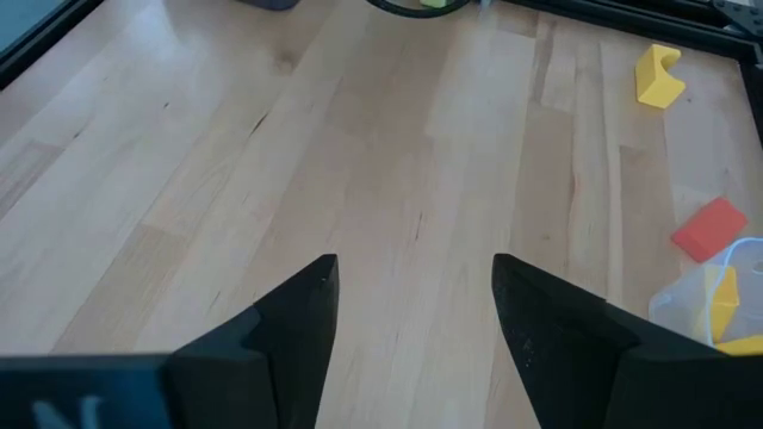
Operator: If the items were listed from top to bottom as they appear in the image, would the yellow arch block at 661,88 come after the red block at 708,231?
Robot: no
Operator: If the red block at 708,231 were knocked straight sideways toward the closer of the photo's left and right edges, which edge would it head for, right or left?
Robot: right
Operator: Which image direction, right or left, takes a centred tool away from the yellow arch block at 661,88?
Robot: left
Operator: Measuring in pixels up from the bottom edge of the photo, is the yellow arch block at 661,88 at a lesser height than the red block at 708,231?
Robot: no
